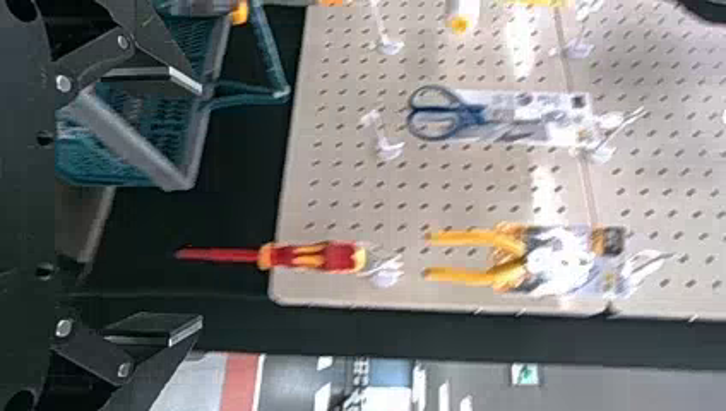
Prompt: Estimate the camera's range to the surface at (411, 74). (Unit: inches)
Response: About 21.6 in.

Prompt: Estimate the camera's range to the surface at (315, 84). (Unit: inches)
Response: About 21.5 in.

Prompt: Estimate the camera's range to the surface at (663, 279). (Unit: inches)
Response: About 17.2 in.

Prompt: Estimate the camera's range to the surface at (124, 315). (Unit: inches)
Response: About 18.8 in.

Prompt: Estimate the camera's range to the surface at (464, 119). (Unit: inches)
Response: About 16.5 in.

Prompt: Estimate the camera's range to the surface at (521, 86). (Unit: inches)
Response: About 21.1 in.

